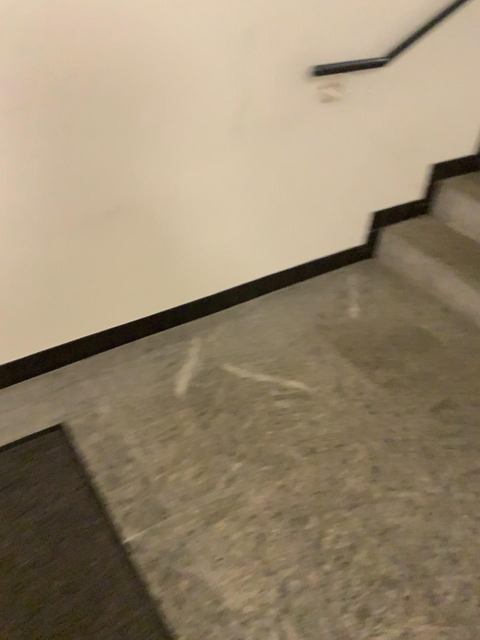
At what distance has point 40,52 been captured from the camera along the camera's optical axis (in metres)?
1.26

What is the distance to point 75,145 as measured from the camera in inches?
56.4

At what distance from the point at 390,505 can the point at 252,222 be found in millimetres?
1061

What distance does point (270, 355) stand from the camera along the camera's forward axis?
1931 mm

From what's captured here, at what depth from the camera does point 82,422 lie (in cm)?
164

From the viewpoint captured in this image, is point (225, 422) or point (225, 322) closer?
point (225, 422)

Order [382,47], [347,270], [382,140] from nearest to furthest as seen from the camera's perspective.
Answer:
[382,47]
[382,140]
[347,270]

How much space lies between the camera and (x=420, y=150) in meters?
2.22

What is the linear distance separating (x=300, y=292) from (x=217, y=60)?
102 cm

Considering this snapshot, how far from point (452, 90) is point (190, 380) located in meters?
1.56

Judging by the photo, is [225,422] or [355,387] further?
[355,387]

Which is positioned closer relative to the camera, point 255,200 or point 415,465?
point 415,465

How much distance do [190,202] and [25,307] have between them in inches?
24.5

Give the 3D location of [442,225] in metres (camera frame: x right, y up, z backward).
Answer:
(0.93, 0.40, -2.41)

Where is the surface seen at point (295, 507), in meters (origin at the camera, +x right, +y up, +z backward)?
(0.15, -0.54, -1.46)

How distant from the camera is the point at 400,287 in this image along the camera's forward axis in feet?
7.59

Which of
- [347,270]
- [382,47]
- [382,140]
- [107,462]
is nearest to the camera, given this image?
[107,462]

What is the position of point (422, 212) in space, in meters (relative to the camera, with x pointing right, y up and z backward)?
(0.86, 0.47, -2.46)

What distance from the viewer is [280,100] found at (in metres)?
1.70

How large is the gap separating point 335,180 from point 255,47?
654mm

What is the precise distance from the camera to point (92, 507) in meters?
1.42

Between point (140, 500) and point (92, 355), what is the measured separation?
0.61 metres

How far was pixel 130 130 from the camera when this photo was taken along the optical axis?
1.49m
